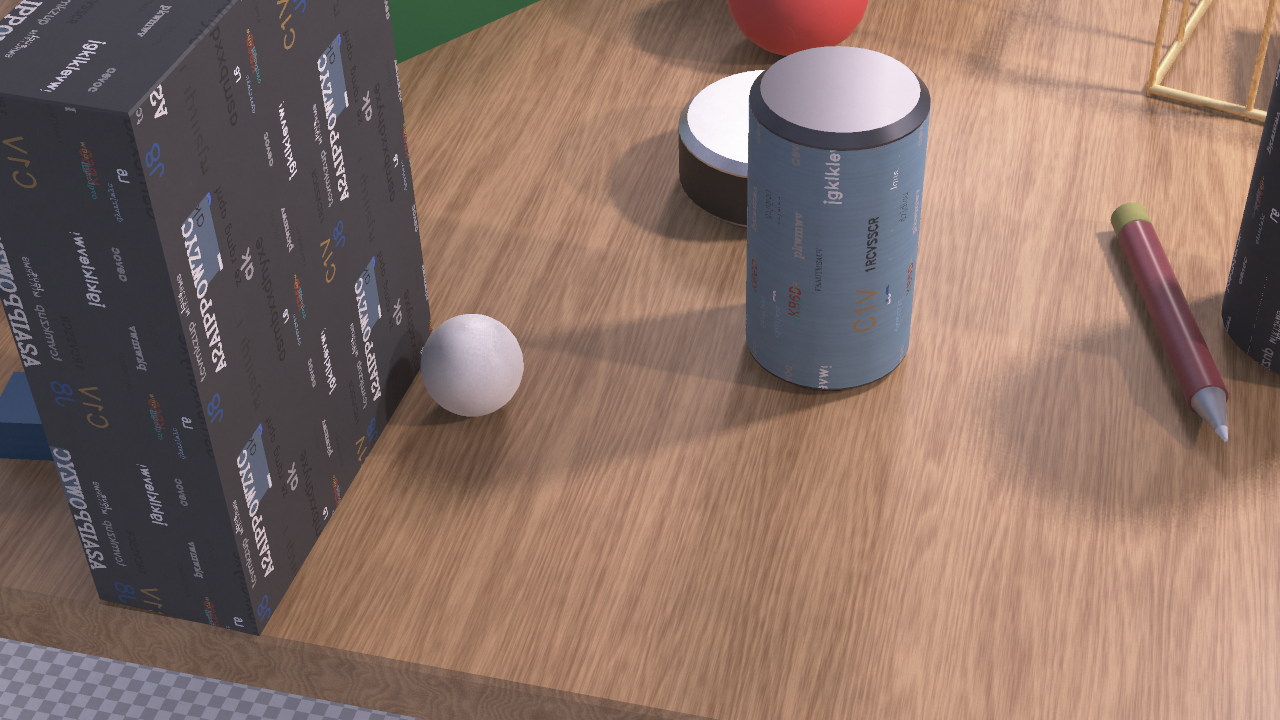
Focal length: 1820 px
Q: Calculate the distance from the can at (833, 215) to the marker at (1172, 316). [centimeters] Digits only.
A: 16
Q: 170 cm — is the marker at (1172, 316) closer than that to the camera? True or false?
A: true
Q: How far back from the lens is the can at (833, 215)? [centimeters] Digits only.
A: 66
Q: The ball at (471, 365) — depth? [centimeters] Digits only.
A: 69
